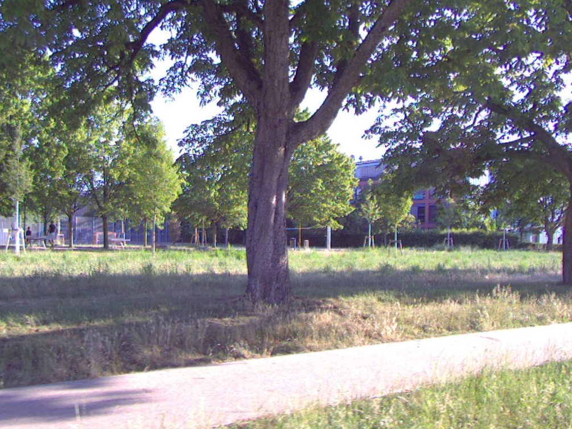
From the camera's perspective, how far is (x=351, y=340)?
299 inches

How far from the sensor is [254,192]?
30.2ft

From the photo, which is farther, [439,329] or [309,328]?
[439,329]

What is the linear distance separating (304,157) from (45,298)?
32550 mm

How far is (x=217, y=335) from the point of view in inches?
279

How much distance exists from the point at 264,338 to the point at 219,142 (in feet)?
24.2

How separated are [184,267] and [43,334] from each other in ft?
33.3

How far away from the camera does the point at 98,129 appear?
31849 millimetres

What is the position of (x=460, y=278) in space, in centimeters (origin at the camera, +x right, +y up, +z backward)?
(474, -173, -1639)

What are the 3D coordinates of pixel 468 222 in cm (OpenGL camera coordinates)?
(2167, -102, -7206)

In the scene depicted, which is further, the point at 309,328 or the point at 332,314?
the point at 332,314

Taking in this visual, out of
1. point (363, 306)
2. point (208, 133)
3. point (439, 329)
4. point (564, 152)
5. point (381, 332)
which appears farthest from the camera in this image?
point (564, 152)

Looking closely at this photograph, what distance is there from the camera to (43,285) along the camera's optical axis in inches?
392

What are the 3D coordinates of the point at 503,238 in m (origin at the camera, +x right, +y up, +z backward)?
(21.08, -2.41, -59.34)

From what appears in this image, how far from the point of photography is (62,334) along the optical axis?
6.09m

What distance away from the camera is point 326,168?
41.1 metres

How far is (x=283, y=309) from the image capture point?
28.1 feet

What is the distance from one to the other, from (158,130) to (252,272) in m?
21.2

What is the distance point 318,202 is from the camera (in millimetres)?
39551

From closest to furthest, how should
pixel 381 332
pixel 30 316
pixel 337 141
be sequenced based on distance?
pixel 30 316 < pixel 381 332 < pixel 337 141

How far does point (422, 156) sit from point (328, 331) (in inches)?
385

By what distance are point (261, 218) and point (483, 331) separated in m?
3.68

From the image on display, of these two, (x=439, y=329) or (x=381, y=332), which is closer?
(x=381, y=332)
